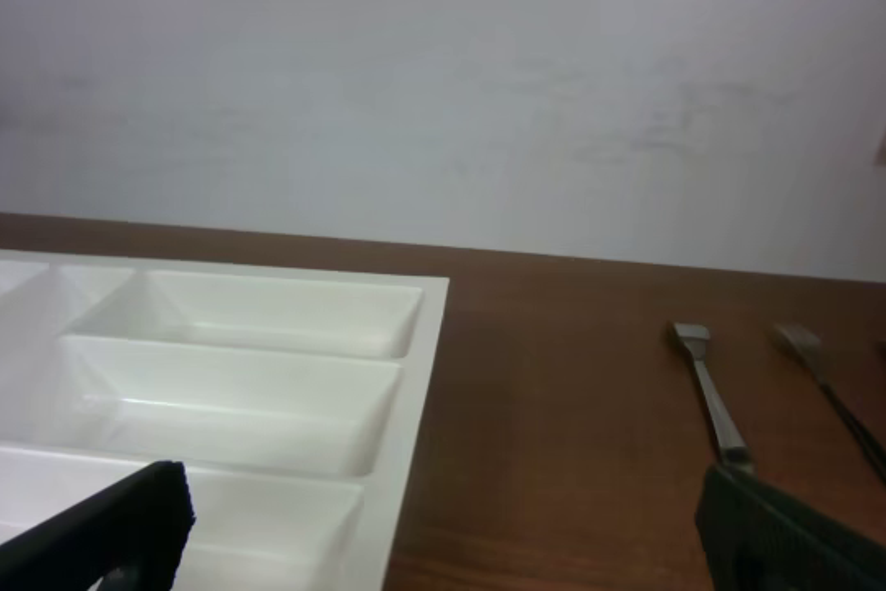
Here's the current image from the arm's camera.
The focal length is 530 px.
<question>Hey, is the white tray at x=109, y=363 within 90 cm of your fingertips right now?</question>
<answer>Yes</answer>
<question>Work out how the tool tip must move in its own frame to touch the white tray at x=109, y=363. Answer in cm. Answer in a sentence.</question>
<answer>The fingertips will meet the white tray at x=109, y=363 after a gripper-frame move of 23.6 cm left, 13.0 cm down and 24.7 cm forward.</answer>
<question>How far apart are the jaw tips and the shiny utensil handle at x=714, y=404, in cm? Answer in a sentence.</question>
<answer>Right now, the shiny utensil handle at x=714, y=404 is 35.5 cm from the gripper tips.</answer>
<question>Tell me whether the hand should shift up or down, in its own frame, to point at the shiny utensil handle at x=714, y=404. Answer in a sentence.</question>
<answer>To aim directly at the shiny utensil handle at x=714, y=404, the end effector must shift, in its own frame, down.</answer>
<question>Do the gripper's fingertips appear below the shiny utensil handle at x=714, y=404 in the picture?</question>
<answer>Yes.</answer>
